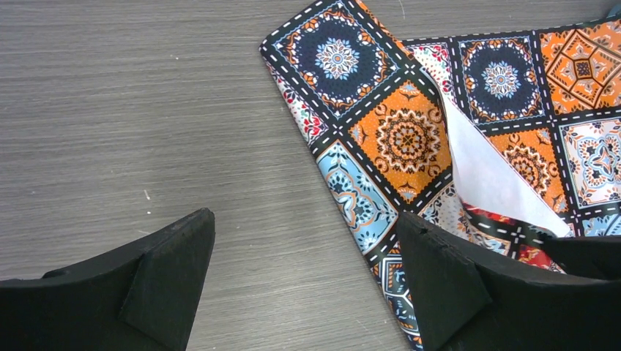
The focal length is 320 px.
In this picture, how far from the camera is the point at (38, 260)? about 11.3 in
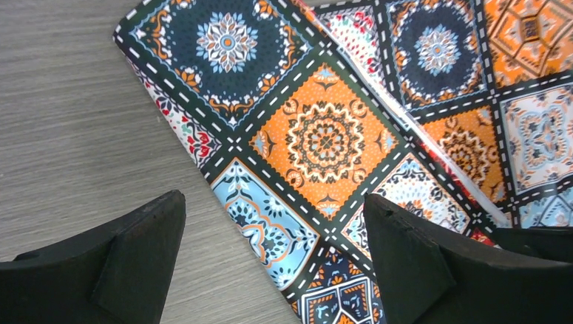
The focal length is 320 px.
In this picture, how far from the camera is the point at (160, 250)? about 4.6 in
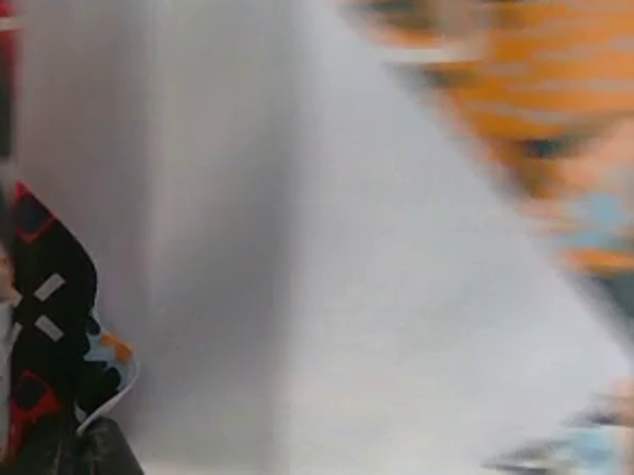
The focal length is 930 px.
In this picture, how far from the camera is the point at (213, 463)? about 5.7 in
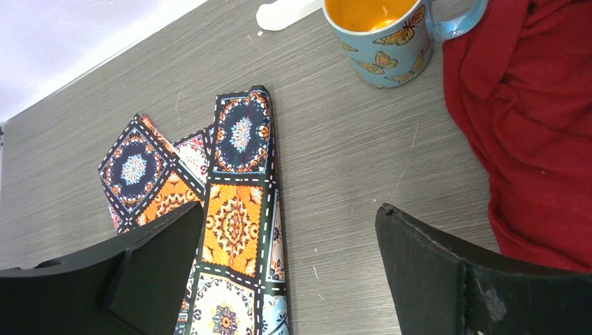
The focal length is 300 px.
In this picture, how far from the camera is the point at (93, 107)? about 22.3 in
